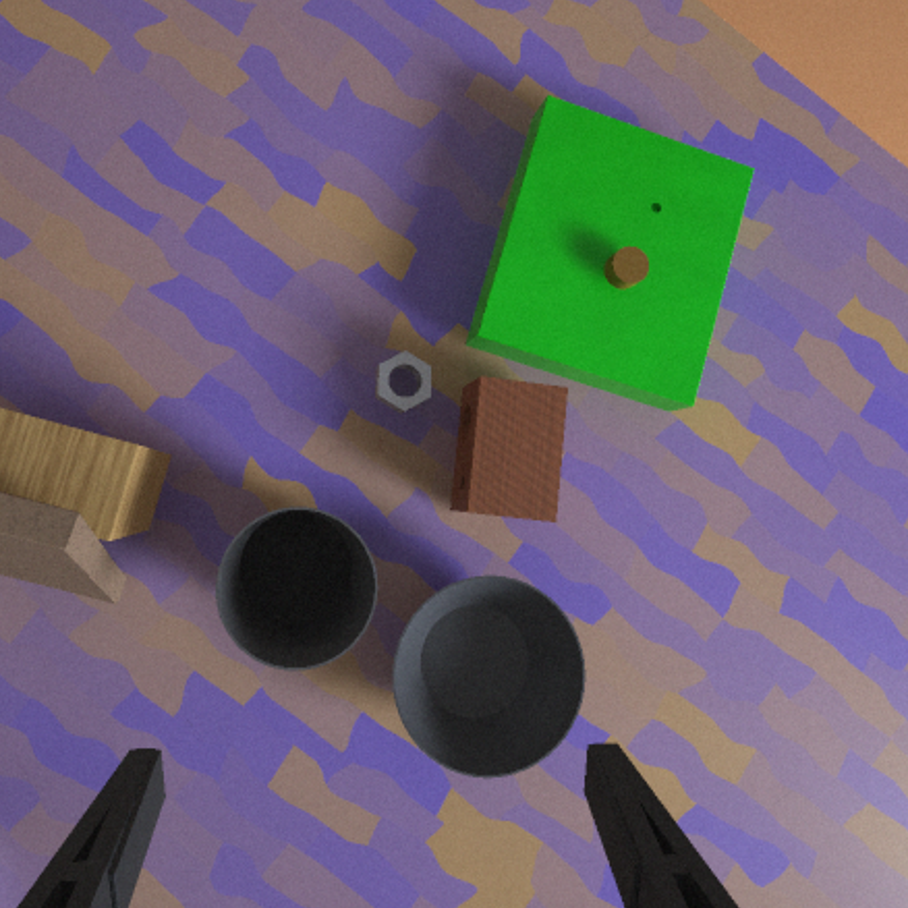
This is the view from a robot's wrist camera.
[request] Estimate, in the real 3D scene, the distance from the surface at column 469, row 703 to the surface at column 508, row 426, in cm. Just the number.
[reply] 13.5
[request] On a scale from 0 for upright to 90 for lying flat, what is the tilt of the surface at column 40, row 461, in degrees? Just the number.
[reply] 90
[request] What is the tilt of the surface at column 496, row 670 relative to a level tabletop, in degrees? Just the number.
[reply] 0
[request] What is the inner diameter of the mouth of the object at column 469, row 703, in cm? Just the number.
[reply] 8.5
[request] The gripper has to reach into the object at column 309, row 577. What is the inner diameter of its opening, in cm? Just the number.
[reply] 5.8
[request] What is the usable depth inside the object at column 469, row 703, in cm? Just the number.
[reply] 3.0
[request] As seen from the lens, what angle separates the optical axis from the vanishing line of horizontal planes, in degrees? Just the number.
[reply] 78
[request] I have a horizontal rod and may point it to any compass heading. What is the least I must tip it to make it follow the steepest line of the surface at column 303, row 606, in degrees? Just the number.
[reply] 0
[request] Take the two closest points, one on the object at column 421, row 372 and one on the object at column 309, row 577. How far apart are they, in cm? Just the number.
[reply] 6.2
